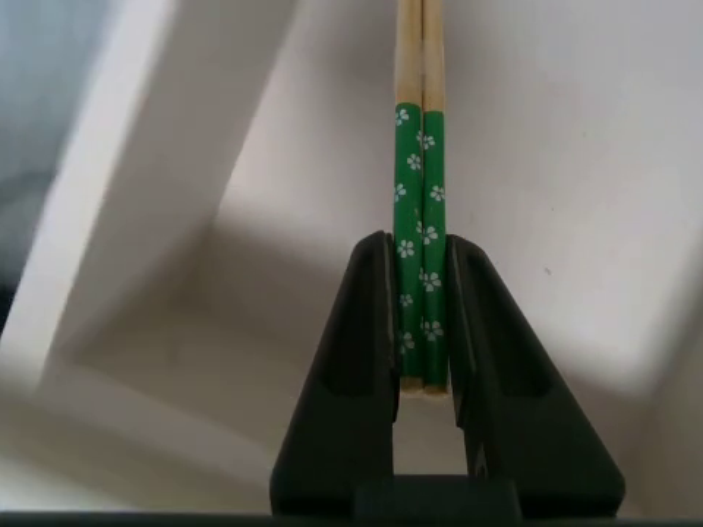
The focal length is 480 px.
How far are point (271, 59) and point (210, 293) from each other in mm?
151

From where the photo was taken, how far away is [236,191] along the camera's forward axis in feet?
1.01

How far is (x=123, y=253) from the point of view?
215mm

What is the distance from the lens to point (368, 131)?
0.30m

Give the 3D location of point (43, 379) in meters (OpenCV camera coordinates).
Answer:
(-0.119, 0.045, 0.192)

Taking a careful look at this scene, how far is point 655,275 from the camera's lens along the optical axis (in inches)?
11.50

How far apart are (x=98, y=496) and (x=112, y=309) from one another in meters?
0.09

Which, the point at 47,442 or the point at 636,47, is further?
the point at 636,47

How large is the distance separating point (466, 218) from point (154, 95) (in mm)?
188

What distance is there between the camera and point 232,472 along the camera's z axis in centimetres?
19.3

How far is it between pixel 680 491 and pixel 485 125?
9.70 inches

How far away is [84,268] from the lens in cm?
18.7

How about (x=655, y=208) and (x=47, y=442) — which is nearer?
(x=47, y=442)

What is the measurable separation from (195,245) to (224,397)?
0.347ft

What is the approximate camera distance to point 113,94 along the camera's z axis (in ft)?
0.57

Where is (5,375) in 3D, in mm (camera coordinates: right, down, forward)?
(-131, 42, 189)

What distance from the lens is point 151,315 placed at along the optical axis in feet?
0.89

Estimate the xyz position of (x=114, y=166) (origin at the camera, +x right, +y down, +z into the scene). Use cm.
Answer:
(-8.6, -3.5, 18.0)

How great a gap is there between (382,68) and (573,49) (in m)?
0.12

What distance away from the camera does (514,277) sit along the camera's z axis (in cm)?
30.1

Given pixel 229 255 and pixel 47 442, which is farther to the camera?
pixel 229 255
